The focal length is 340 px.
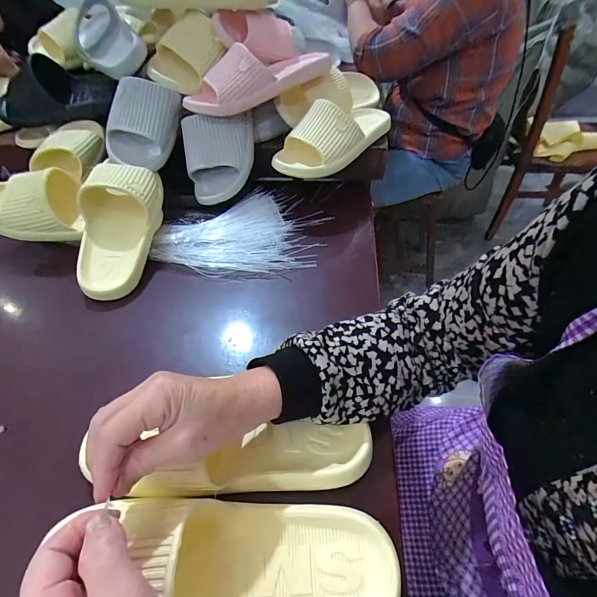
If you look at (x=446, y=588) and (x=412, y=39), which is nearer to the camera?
(x=446, y=588)

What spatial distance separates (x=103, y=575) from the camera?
7.05 inches

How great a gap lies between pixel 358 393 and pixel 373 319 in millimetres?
83

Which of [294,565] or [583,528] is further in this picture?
[294,565]

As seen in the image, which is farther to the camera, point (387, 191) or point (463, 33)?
point (387, 191)

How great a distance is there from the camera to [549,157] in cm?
147.1

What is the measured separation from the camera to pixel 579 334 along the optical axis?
0.203 m

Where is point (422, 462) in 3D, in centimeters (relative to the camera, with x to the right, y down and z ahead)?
(17.8, 23.5, 49.2)

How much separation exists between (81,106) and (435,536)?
2.787ft

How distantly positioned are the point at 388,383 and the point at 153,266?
0.388 metres

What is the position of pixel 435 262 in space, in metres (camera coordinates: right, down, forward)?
(0.681, -0.177, 1.707)

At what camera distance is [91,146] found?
61.8 centimetres

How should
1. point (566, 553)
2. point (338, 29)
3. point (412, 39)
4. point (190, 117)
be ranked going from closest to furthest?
point (566, 553) < point (190, 117) < point (412, 39) < point (338, 29)

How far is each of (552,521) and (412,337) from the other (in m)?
0.169

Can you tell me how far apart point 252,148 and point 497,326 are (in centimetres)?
47.3

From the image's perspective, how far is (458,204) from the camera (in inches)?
68.52

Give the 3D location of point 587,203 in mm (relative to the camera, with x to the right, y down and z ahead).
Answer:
(171, -56, 203)

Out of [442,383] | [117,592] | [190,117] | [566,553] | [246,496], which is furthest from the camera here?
[190,117]

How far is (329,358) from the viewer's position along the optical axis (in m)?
0.305

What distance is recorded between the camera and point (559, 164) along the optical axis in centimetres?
145.6

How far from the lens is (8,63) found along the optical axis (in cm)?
77.7

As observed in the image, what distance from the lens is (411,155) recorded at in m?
1.068

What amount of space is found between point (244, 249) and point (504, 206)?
5.084 feet
